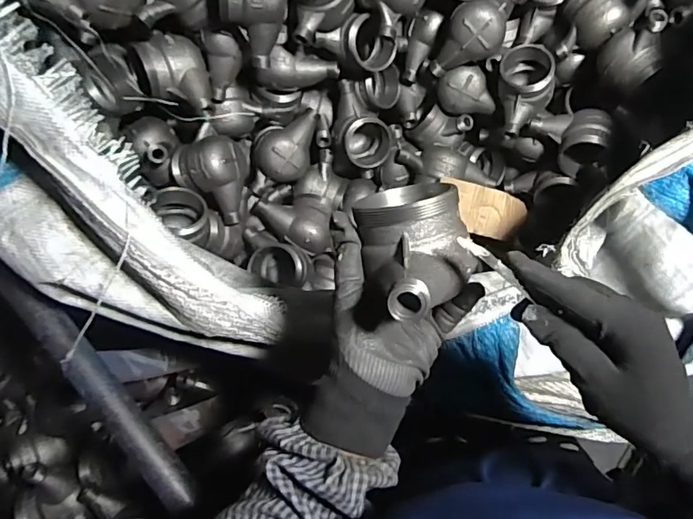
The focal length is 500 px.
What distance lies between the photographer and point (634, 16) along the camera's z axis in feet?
2.13

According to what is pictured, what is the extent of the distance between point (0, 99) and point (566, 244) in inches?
20.34

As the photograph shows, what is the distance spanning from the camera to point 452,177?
76.5cm

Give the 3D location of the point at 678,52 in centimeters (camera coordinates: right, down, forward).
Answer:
(42.2, -26.4, 58.5)

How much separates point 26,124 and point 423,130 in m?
0.56

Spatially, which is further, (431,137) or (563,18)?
(431,137)

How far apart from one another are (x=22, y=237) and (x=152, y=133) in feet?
1.13

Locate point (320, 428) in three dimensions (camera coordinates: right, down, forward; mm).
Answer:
(-15, 113, 340)

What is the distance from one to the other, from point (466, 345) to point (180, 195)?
0.46m

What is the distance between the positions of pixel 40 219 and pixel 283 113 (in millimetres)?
436

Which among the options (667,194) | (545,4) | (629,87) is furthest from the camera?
(545,4)

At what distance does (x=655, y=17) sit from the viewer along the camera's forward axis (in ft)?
1.95

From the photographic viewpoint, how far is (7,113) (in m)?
0.40

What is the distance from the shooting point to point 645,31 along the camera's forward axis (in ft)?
2.00

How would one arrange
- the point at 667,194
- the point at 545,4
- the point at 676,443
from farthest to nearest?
the point at 545,4, the point at 667,194, the point at 676,443

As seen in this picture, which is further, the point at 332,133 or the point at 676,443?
the point at 332,133

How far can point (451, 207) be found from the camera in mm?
347

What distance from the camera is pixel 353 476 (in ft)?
1.05

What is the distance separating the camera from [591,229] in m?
0.57

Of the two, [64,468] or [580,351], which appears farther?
[64,468]

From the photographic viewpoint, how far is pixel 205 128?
2.497 ft

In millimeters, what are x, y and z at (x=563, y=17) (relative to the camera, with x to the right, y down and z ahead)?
(323, -357, 700)

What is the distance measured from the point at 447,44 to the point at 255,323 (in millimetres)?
513
